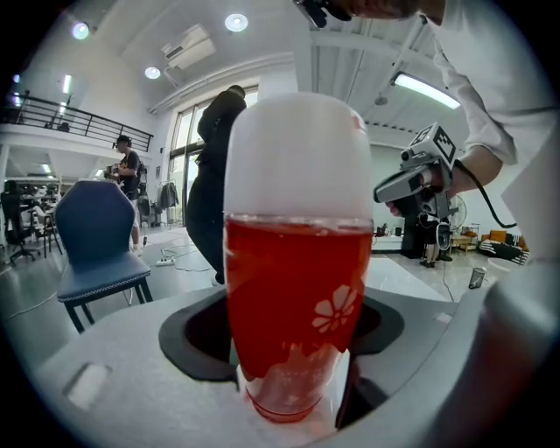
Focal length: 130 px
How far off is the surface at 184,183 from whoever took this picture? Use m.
3.50 metres

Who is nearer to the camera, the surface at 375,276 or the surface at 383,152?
The surface at 375,276

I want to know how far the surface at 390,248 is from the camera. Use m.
2.60 metres

